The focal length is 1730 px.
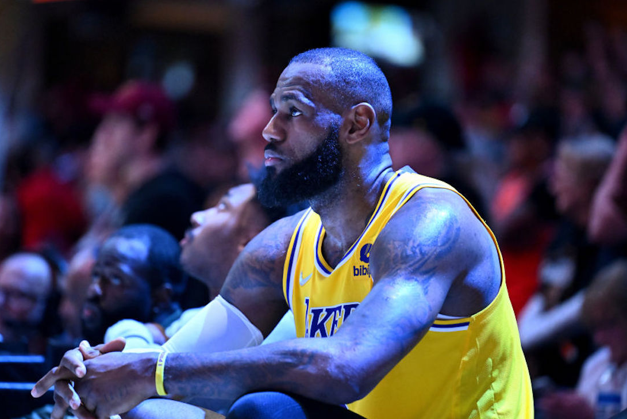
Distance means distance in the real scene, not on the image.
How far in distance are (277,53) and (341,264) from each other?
20.6 m

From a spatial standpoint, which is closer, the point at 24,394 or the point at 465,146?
the point at 24,394

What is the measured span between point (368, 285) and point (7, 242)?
19.6 feet

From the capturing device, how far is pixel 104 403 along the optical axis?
4368 millimetres

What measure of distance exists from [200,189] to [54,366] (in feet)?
12.7

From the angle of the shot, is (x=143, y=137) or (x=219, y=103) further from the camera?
(x=219, y=103)

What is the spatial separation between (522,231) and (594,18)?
30.0ft

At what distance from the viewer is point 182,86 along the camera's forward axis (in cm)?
2622

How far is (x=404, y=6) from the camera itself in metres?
25.4

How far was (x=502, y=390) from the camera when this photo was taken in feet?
15.2

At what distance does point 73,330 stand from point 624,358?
2.53 meters

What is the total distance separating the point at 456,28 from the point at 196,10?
4601 mm

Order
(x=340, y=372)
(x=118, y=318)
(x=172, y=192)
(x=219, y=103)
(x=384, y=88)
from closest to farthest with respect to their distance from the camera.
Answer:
(x=340, y=372) → (x=384, y=88) → (x=118, y=318) → (x=172, y=192) → (x=219, y=103)

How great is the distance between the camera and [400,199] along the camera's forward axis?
4.70 m

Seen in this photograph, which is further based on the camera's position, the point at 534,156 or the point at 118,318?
the point at 534,156

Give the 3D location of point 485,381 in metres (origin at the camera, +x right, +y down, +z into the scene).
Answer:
(0.46, 0.46, 4.60)

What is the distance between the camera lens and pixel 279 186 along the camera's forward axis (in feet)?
16.4

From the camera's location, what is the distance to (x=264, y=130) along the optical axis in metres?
5.05

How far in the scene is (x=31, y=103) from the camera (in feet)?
68.3

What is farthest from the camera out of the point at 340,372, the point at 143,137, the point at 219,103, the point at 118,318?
the point at 219,103

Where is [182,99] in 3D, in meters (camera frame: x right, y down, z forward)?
(-1.86, -1.57, 24.60)

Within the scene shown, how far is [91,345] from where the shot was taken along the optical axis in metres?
6.21

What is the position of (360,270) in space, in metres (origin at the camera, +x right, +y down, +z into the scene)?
(0.13, 0.17, 4.71)
